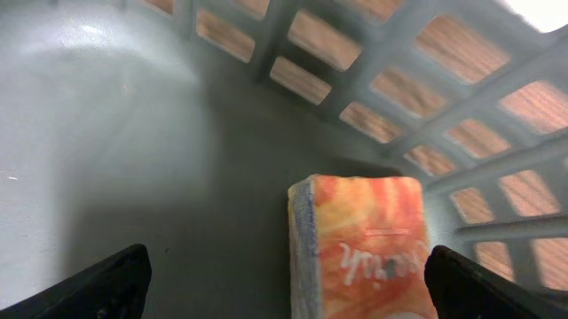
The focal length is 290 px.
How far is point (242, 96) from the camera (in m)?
0.132
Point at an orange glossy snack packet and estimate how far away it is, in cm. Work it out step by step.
Pixel: (359, 251)
Endpoints: (291, 247), (428, 246)
Apparent size = √((428 - 291)² + (247 - 246)²) = 137 px
Physical size ≈ 5.2 cm
Depth = focal length · physical size / apparent size = 290 · 5.2 / 137 = 11.0 cm
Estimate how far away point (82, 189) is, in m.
0.104
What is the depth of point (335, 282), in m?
0.095
